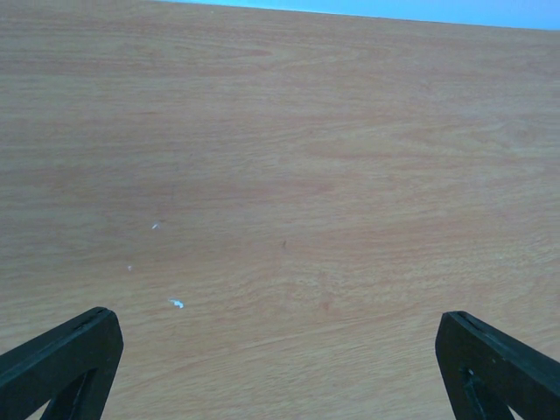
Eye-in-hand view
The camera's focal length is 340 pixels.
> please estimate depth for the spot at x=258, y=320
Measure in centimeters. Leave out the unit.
24.8
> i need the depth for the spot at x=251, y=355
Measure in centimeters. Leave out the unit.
23.8
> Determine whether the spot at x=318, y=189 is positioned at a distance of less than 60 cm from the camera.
yep
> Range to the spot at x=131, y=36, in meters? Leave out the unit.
0.325
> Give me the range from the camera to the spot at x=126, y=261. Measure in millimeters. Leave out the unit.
244
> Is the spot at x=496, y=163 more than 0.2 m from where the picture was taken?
yep
